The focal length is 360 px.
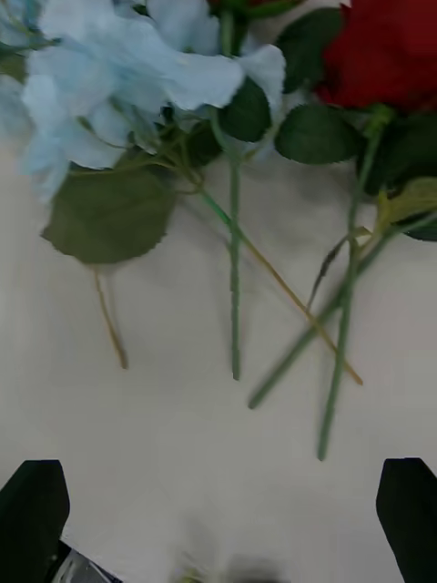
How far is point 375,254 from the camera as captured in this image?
9.55 inches

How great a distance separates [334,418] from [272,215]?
16.2cm

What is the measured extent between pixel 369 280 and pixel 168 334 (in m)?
0.162

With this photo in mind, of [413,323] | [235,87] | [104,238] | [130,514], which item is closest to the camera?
[235,87]

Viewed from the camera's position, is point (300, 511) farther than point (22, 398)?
No

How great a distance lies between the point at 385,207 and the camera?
197 millimetres

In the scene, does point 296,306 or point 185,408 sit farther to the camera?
point 185,408

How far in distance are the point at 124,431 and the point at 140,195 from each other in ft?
0.712

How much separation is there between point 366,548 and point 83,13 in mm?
406

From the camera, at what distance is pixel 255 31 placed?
23.9 centimetres

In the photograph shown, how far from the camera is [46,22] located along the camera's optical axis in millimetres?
175

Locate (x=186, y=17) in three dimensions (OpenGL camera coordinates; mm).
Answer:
(-14, 143, -184)

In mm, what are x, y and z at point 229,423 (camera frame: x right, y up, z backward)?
(13, -110, -301)

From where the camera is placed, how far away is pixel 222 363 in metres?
0.293

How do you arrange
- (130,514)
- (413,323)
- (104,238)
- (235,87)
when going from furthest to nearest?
1. (130,514)
2. (104,238)
3. (413,323)
4. (235,87)

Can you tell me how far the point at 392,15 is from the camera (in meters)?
0.167

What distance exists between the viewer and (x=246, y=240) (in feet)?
0.878

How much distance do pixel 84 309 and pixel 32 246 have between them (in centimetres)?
7.7

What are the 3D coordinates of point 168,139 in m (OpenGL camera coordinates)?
(-0.029, 0.100, -0.232)

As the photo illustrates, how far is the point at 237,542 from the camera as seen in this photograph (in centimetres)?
32.1

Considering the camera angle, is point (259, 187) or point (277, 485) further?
point (277, 485)

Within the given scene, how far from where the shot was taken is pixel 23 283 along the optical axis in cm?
34.1

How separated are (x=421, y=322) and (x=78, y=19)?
268 millimetres
